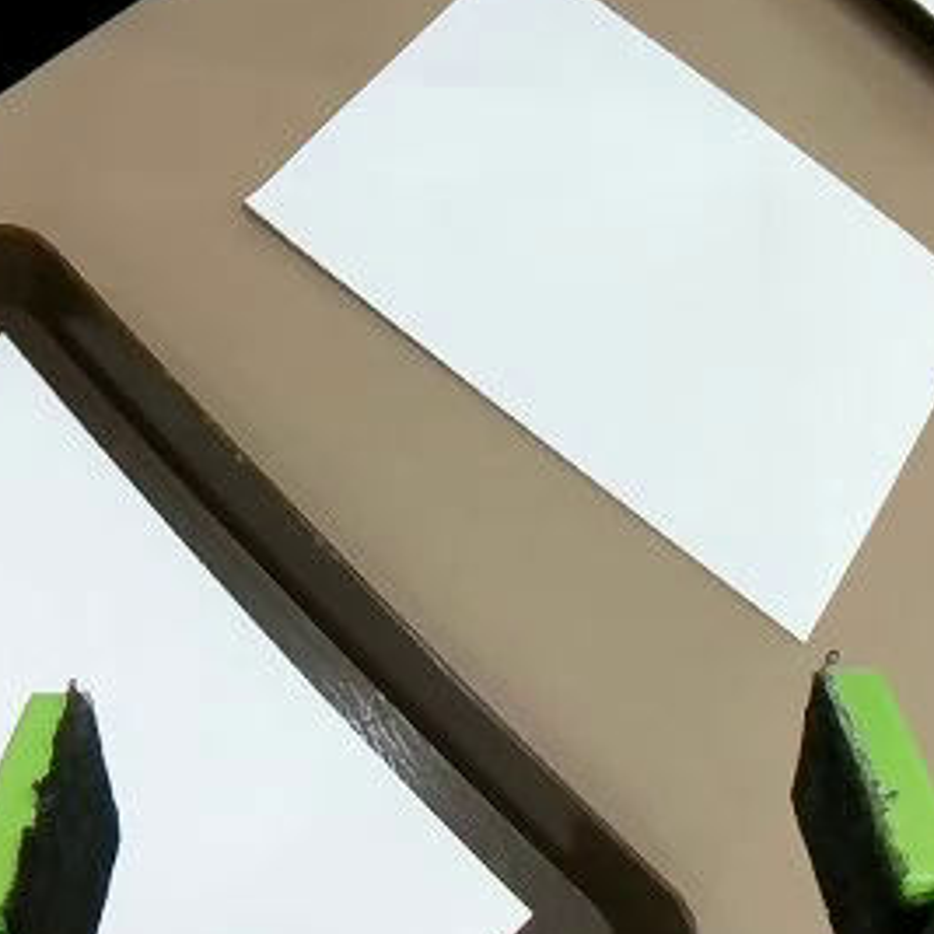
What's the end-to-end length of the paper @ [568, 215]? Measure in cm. 29.6 cm
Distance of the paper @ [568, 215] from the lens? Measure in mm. 558 mm
